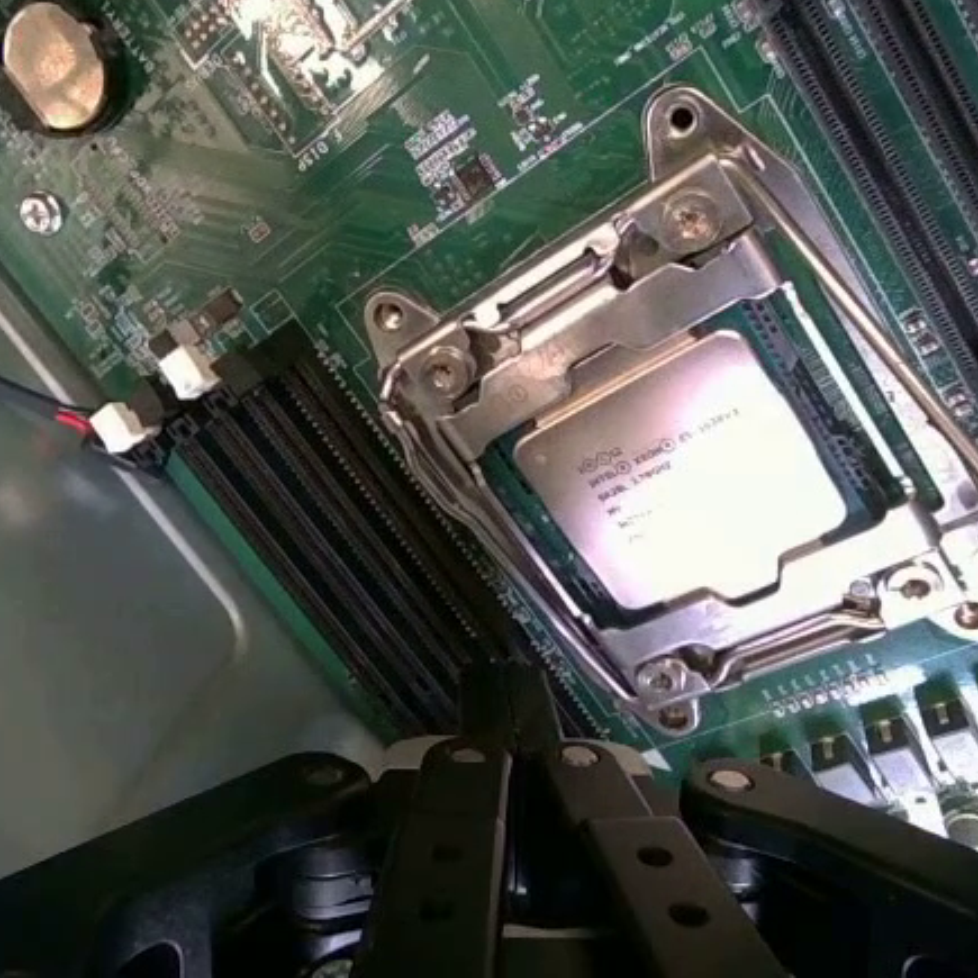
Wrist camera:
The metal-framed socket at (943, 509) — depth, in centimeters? Approximately 14.0 centimeters.
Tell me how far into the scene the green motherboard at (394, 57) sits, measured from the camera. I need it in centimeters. Somewhere near 13.7 centimeters.
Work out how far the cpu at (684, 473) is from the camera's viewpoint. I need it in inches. Approximately 5.7 inches.
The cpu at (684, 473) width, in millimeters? Around 43 millimeters, I'd say.
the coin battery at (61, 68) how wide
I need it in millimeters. Looks like 21 millimeters.
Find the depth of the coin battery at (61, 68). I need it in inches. It's 5.8 inches away.
